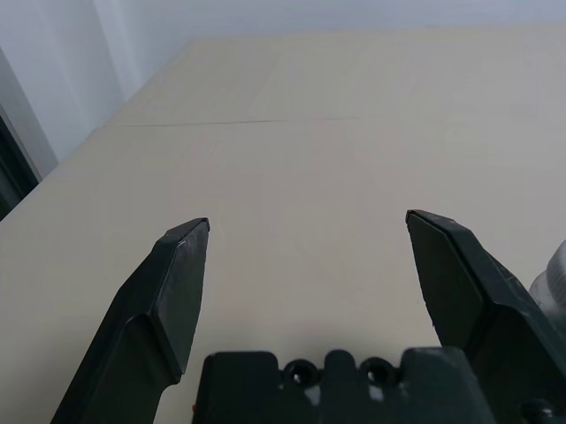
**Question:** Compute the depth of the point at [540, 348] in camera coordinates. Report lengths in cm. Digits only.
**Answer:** 6.6

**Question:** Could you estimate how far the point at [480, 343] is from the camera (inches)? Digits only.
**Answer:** 3.2

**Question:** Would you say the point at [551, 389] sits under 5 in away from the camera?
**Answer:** yes

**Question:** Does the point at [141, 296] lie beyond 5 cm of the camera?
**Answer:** yes

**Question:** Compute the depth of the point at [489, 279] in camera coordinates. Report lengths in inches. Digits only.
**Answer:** 3.2

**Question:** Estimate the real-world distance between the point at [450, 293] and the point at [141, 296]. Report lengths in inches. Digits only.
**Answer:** 3.1

